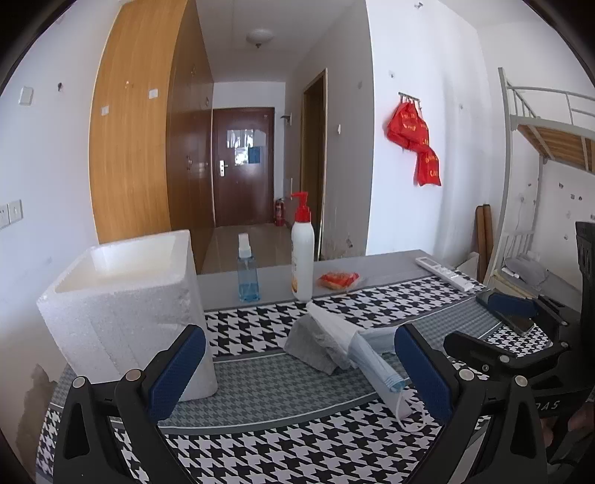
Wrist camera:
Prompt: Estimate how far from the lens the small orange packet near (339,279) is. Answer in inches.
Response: 18.5 in

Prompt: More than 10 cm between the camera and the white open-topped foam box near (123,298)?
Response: yes

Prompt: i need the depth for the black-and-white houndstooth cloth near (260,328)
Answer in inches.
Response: 14.1 in

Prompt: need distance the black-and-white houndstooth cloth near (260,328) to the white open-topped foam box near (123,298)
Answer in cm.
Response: 24.1 cm

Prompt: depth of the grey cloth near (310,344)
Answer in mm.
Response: 298 mm

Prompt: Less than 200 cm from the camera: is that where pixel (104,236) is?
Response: yes

